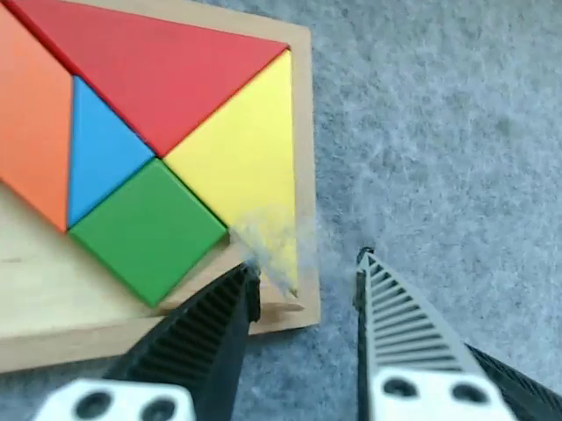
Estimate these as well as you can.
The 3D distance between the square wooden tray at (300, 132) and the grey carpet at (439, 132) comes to 8.6 cm.
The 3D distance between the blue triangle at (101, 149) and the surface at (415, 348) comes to 10.4 cm.
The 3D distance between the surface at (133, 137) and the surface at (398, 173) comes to 11.8 cm.
